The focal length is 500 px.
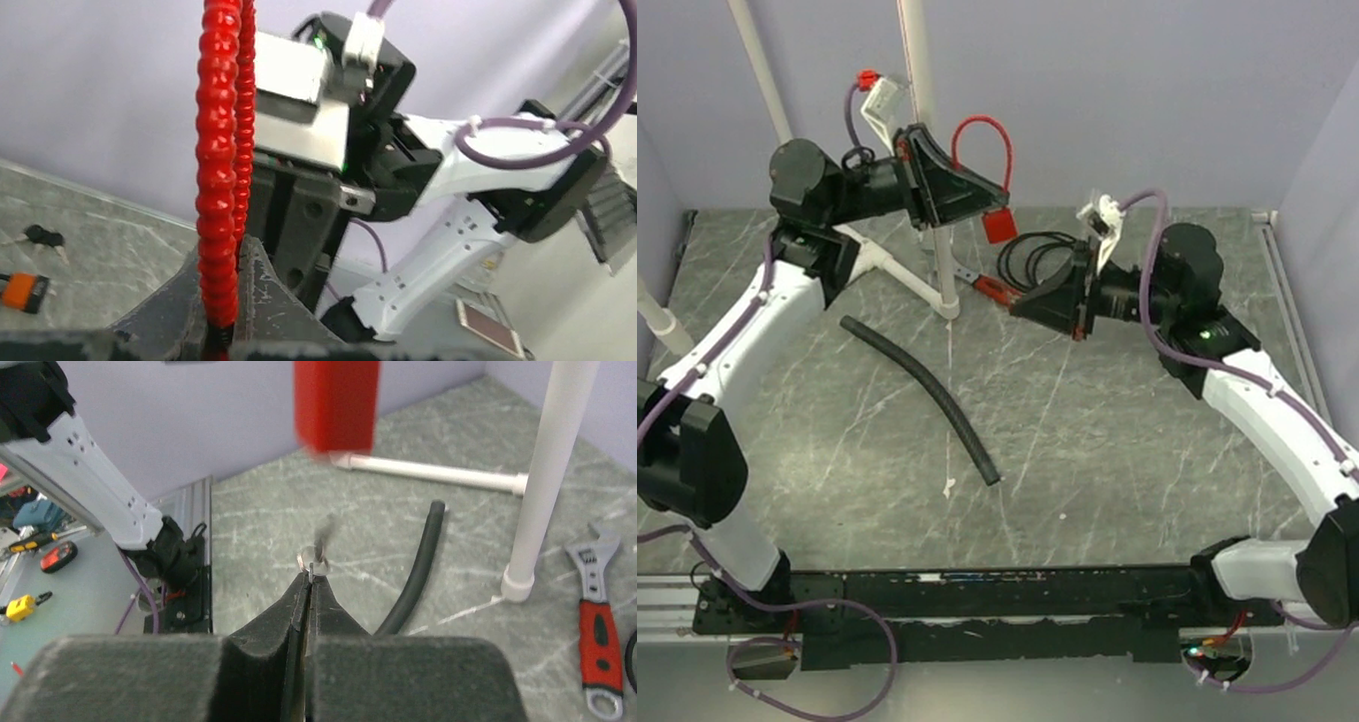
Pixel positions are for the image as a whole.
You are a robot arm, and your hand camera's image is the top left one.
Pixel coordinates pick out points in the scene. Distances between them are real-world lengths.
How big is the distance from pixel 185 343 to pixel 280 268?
6.28 inches

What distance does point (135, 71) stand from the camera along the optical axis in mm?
689

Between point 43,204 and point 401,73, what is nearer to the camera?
point 401,73

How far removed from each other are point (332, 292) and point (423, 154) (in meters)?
0.544

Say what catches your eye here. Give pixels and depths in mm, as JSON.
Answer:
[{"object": "small orange padlock", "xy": [17, 289], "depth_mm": 528}]

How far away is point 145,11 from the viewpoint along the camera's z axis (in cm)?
64.6

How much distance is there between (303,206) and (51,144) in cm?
65.4

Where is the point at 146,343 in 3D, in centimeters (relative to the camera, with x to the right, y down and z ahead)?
(-2.5, 2.3, 6.9)

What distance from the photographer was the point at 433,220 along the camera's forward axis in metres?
0.966

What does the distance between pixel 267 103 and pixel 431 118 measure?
0.631 metres

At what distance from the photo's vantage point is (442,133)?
40.8cm

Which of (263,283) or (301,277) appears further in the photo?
(301,277)

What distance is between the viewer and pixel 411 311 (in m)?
0.600

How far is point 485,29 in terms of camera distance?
740mm

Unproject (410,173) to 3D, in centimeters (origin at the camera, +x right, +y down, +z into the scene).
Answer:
(6.4, -0.4, 36.0)

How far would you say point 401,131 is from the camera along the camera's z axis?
38.5 cm

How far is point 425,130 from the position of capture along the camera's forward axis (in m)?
0.402

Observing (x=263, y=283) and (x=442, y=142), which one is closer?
(x=263, y=283)
